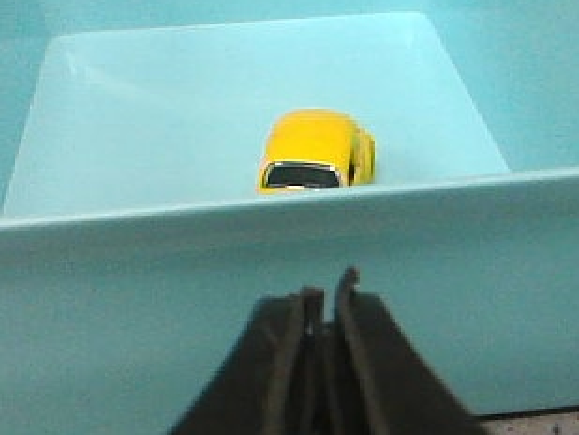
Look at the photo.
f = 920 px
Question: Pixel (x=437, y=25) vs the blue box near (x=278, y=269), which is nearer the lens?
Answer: blue box near (x=278, y=269)

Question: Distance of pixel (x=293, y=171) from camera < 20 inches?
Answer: Yes.

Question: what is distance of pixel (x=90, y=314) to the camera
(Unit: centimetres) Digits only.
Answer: 24.4

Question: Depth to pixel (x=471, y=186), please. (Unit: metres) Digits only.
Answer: 0.227

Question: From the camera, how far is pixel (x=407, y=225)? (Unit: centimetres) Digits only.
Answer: 23.3

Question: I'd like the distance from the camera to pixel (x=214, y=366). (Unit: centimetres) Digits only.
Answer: 26.4

